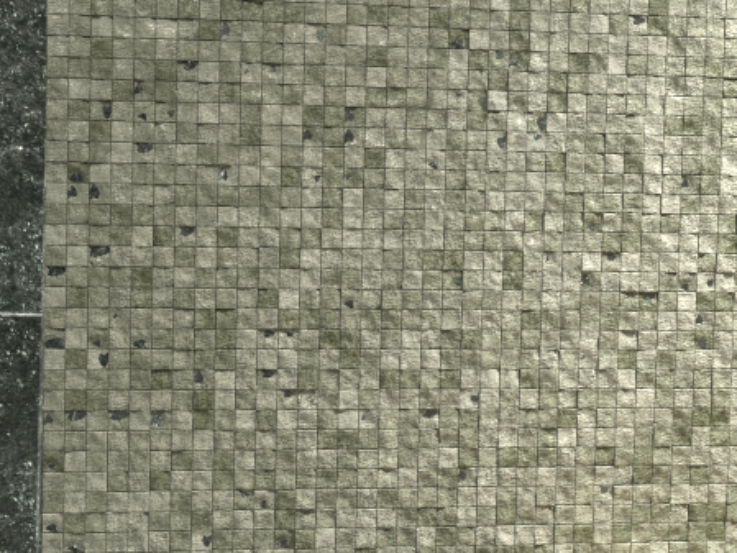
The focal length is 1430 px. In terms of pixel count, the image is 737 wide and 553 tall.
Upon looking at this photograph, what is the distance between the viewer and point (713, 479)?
150cm

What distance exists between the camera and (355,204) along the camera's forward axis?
1456mm

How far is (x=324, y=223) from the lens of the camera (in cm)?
146

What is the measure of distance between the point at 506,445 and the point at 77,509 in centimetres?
43

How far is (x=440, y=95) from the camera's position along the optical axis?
1443 mm

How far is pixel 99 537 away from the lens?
150cm

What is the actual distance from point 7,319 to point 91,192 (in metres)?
0.15

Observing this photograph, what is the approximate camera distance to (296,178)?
4.77ft

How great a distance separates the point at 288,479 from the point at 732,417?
466 mm

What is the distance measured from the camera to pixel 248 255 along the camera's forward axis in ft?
4.80

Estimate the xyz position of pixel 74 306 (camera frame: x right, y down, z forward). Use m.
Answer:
(-0.28, 0.03, 1.47)

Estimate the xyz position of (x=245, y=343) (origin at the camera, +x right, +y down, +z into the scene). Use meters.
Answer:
(-0.12, 0.07, 1.48)

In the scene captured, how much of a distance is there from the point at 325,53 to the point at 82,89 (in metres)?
0.24

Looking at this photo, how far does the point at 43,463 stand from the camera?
149 cm

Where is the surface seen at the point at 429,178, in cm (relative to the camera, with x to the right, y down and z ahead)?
(6, -10, 146)

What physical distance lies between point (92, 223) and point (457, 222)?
1.17ft

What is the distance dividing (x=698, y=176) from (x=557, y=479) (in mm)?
348

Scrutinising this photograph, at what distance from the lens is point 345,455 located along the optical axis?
58.9 inches
